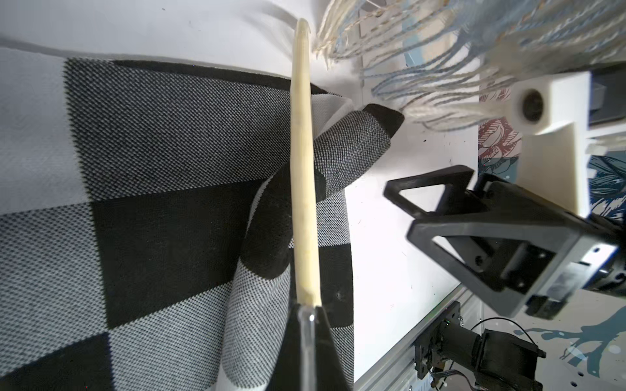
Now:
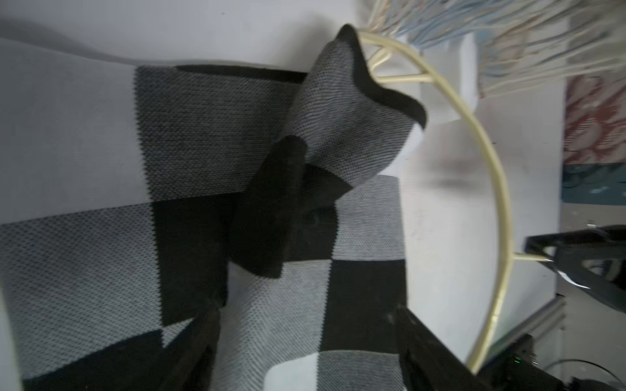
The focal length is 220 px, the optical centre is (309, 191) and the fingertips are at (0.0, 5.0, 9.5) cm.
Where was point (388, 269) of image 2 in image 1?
[335, 253]
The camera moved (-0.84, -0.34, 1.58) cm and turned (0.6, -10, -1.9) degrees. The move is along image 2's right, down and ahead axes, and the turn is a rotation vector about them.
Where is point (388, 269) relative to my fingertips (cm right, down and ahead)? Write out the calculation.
Same point in image 1: (335, 253)
Lens distortion: small
Without the rotation = (335, 253) rotated by (-0.6, 10, 1.9) degrees = (373, 259)
Disparity in x = 373 - 388 = -15 px
Pixels from centre = 373 - 309 = 64 px
Depth = (focal length × move right - pixels from centre × move ahead) / disparity = (220 × (-0.84) - 64 × 1.58) / (-15) = (-184.8 - 101.12) / (-15) = -285.92 / (-15) = 19.1 cm
Right of the camera ≈ 6.9 cm
Down from the camera ≈ 6.4 cm
Offset = (right, down, depth) - fingertips = (6.9, 6.4, 19.1) - (0.0, 5.0, 9.5) = (6.9, 1.4, 9.6) cm
If I closed now, would that point be between the fingertips? no
